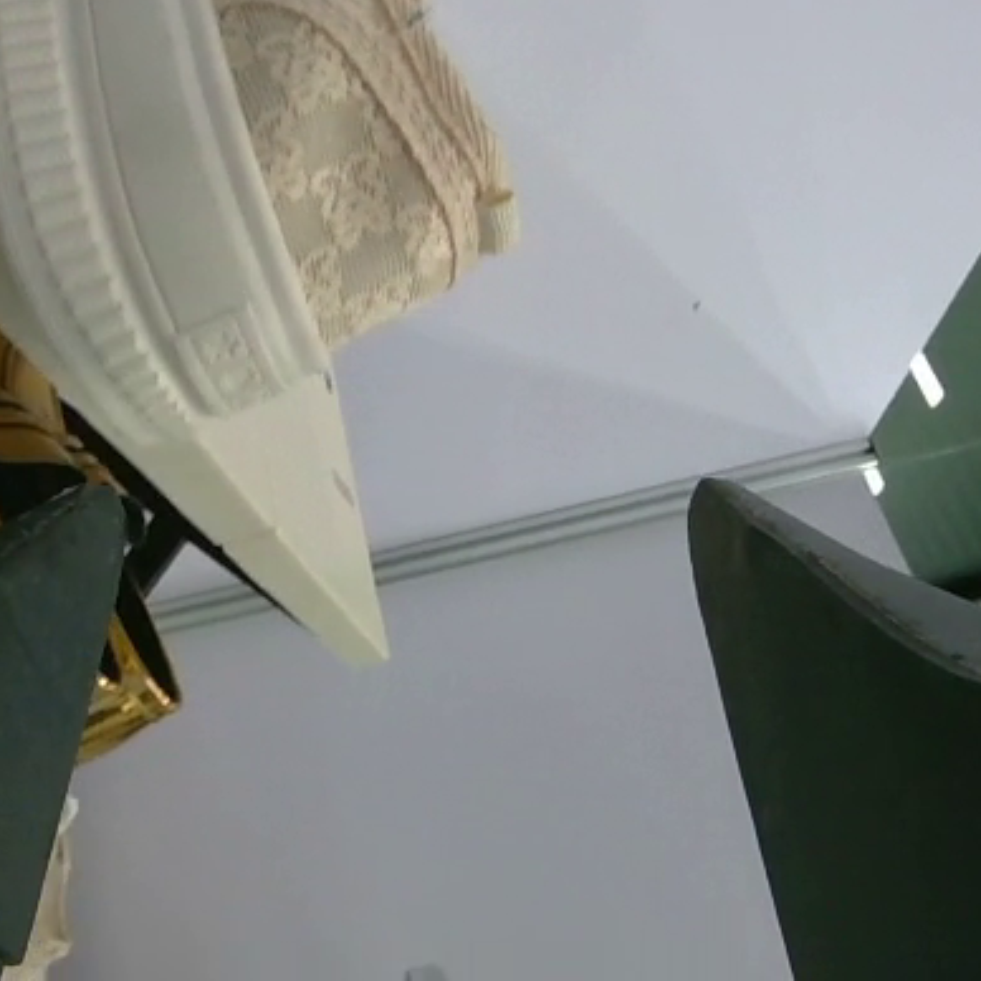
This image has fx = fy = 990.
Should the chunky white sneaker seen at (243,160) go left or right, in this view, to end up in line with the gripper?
right
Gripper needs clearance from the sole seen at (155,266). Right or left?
right
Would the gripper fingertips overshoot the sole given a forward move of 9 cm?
yes
